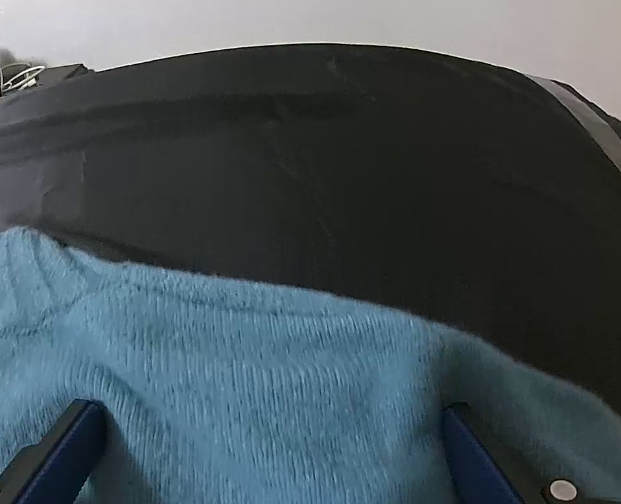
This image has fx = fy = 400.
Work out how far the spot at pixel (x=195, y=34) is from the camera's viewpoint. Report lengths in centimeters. 68.3cm.
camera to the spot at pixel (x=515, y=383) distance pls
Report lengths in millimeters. 108mm.
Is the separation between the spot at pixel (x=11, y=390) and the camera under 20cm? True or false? True.
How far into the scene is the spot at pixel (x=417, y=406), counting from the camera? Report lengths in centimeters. 10.0cm.
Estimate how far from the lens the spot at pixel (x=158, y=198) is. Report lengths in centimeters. 16.7cm.
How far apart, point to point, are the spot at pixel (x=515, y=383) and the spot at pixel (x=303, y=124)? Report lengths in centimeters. 16.5cm.
